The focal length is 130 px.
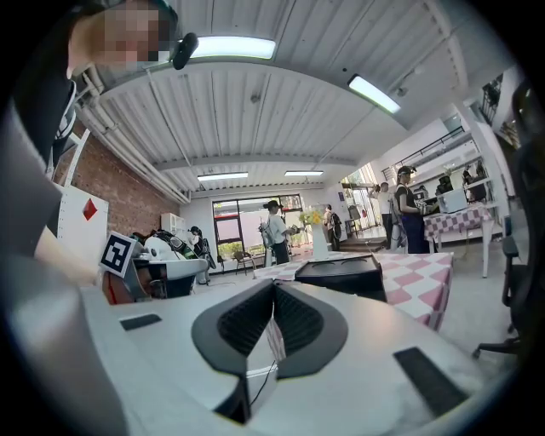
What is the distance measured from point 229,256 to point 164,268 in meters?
4.596

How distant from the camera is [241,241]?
452.6cm

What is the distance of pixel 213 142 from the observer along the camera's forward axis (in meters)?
2.229

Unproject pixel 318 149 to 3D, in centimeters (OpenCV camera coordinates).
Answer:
(117.7, -171.5, 303.8)

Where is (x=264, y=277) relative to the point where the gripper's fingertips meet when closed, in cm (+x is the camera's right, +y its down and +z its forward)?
(-3.8, 27.3, 52.5)

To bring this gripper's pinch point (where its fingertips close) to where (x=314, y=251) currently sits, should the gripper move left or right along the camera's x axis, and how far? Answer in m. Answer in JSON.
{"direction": "right", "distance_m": 0.280}

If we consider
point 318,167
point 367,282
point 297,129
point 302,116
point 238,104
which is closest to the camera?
point 367,282

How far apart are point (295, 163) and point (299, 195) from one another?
195.2cm

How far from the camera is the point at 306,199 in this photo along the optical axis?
4.946 meters

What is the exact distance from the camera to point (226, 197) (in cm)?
461.3

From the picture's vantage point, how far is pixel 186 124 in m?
1.627

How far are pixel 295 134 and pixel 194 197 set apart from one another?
3.902 metres

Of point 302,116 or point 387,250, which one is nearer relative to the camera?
point 302,116

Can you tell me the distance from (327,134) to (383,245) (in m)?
3.488

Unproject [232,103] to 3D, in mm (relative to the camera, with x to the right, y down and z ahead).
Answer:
(-609, -1663, 1505)

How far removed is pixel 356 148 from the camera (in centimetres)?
302.0

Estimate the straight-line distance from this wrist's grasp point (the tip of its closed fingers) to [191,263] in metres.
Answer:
0.174

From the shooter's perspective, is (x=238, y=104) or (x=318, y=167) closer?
(x=238, y=104)

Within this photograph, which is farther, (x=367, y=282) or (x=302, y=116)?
(x=302, y=116)

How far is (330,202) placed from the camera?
16.614 feet

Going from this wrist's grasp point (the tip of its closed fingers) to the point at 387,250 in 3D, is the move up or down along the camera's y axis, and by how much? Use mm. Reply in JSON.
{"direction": "down", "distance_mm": 916}

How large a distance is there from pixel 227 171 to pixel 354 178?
495.1 cm

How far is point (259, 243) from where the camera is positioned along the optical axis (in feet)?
15.337

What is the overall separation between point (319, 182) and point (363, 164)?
185.2cm

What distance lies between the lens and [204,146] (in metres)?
2.259

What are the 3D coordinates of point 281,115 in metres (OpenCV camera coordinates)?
(0.147, -1.726, 1.891)

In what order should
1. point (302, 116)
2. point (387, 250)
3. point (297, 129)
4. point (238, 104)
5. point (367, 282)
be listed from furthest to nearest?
point (387, 250) > point (297, 129) > point (302, 116) > point (238, 104) > point (367, 282)
